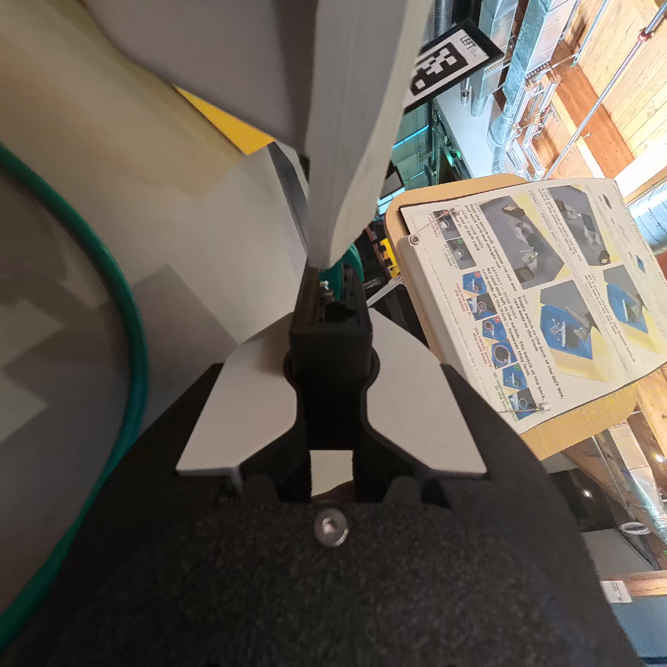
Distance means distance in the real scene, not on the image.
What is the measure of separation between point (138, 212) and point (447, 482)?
0.178m

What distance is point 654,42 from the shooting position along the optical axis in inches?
96.15

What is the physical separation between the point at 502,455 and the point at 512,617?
0.103 ft

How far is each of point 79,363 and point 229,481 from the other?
0.076m

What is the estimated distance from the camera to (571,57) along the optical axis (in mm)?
3128

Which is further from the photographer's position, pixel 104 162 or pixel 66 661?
pixel 104 162

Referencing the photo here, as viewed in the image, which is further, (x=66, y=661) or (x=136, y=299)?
(x=136, y=299)

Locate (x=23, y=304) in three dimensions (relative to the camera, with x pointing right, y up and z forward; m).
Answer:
(-0.098, 0.009, 0.088)

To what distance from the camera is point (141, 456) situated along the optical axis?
0.064 metres

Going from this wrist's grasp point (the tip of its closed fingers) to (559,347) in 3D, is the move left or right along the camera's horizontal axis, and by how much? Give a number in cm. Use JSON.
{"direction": "right", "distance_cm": 26.7}

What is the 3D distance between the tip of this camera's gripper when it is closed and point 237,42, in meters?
0.105

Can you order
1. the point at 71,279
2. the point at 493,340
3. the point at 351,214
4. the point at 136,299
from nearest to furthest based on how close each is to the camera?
the point at 351,214
the point at 71,279
the point at 136,299
the point at 493,340

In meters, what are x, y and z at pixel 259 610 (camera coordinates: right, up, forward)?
(-0.011, -0.040, 0.040)

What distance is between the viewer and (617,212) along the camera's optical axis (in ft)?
1.438

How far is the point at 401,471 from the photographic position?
0.066m

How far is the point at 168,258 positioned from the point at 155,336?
0.050m

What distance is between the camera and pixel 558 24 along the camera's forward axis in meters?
2.748

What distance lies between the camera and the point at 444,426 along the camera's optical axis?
0.236ft

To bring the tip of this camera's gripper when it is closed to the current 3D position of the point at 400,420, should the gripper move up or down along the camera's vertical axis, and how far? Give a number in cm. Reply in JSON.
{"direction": "down", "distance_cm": 3.2}

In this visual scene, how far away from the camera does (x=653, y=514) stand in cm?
390.1

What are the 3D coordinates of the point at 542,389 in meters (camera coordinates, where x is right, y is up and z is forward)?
(0.235, -0.063, 0.314)

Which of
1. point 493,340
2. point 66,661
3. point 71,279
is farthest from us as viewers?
point 493,340

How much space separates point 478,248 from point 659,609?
6.763 meters

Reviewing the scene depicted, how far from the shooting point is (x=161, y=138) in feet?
0.608

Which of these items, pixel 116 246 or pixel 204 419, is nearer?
pixel 204 419

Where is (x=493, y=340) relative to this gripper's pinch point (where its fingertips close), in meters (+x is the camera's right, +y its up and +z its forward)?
(0.181, -0.018, 0.172)

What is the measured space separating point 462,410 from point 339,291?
0.169ft
